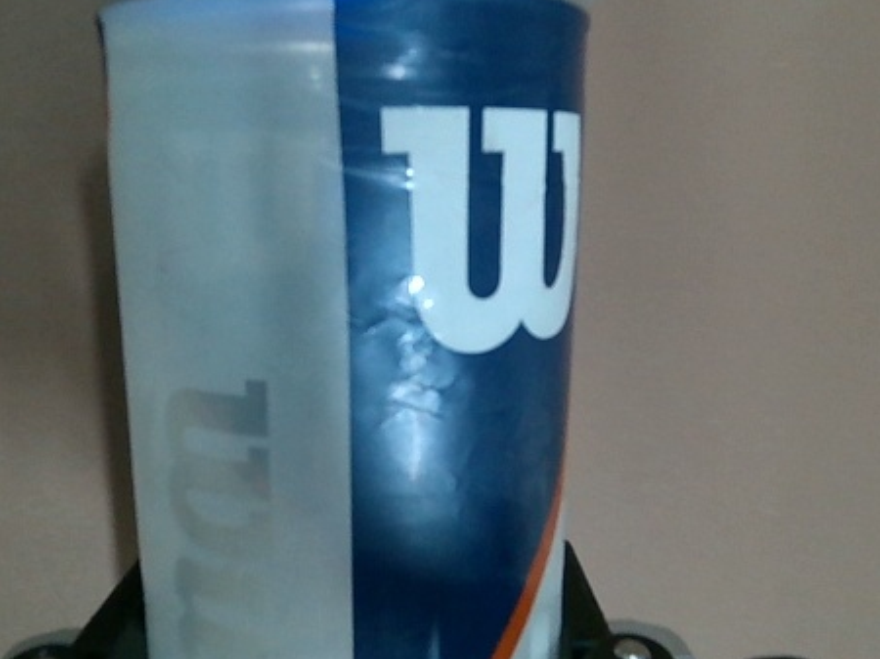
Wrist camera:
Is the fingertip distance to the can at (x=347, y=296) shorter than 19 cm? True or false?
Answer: true
